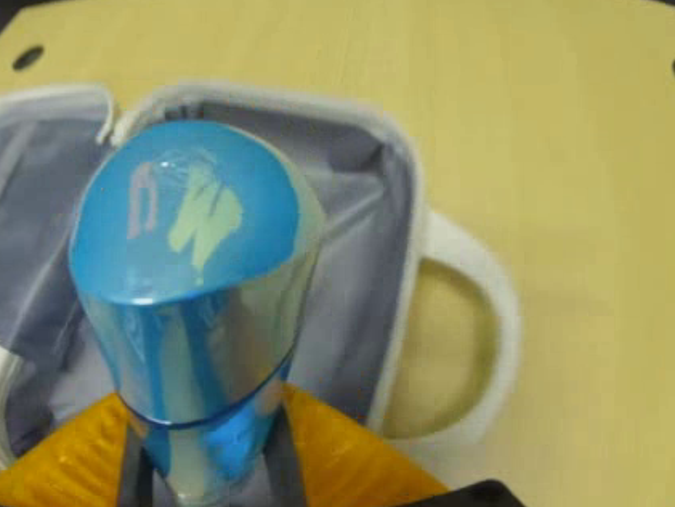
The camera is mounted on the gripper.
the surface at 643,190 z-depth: 37.0 cm.
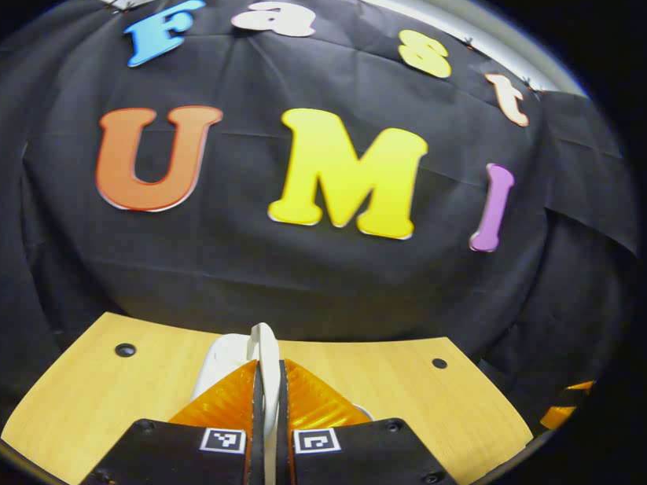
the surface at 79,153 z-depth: 34.5 cm.
